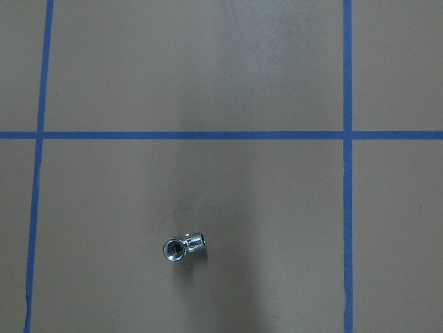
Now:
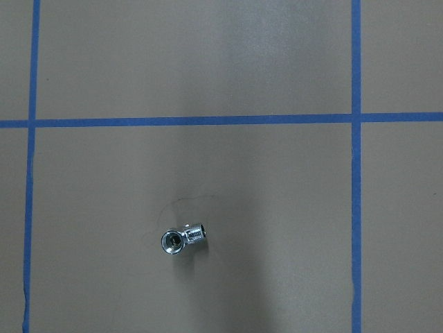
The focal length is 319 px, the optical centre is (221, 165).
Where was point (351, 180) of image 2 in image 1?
[343, 193]
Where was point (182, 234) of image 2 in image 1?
[183, 242]
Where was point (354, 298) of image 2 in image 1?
[345, 306]
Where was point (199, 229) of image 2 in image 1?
[199, 238]
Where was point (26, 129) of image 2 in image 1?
[34, 140]
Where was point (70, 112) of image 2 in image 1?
[77, 124]
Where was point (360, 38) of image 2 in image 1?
[352, 61]
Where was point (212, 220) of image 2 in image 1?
[212, 230]
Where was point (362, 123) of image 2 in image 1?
[353, 140]
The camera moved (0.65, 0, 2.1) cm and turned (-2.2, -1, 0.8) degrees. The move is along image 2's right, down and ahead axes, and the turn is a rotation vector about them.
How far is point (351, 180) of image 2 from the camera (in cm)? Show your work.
Match in image 1: (343, 193)
Lens distortion: small
Without the rotation = (343, 193) rotated by (2.2, 1, -0.8) degrees = (349, 179)
Parallax in x = 349 − 351 = -2 px, too small to triangulate
Depth ≈ 36.2 cm
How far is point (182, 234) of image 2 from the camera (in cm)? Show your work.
Match in image 1: (183, 242)
Lens distortion: small
Without the rotation = (183, 242) rotated by (2.2, 1, -0.8) degrees = (190, 229)
Parallax in x = 190 − 182 = 8 px, too small to triangulate
Depth ≈ 33.8 cm
